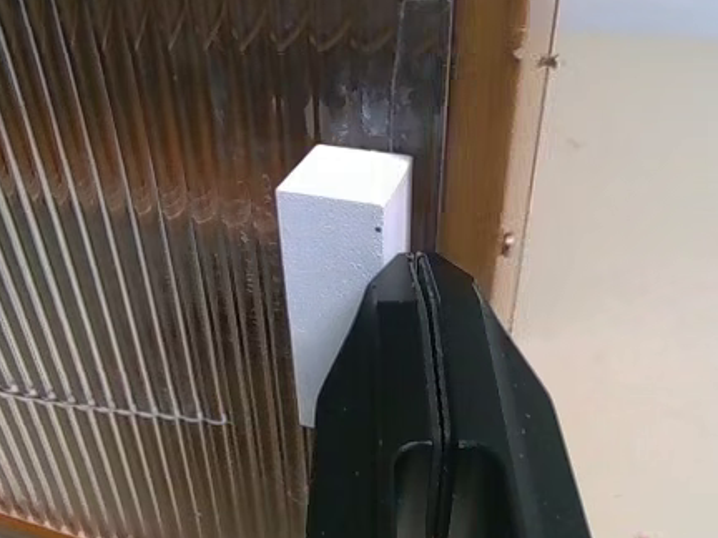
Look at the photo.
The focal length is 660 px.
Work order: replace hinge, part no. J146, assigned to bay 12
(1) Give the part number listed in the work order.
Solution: J146
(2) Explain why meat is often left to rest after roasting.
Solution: Resting lets the juices settle back into the meat, so less runs out when it is carved.
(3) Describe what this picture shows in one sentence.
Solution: A black gripper is next to a white rectangular block in front of a shiny, ribbed brownish panel with a wooden edge, beside a pale surface.
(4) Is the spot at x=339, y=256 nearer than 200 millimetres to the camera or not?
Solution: Yes
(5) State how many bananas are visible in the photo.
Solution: None
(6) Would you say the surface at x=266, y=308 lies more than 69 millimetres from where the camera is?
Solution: Yes
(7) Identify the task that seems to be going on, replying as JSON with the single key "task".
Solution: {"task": "bringing a gripper up to a white block, perhaps to grasp it"}
